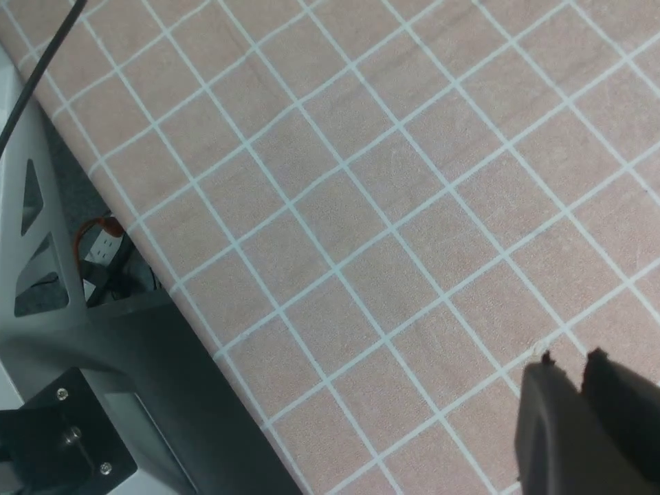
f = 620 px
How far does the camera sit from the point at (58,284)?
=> 0.576 m
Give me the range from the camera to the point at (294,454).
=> 0.337 m
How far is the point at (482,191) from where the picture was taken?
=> 0.352 m
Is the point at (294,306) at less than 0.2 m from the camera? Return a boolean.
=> False
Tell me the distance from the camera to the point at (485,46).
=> 0.370 m
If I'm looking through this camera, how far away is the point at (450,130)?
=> 0.363 m
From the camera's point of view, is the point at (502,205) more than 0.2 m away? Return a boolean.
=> True
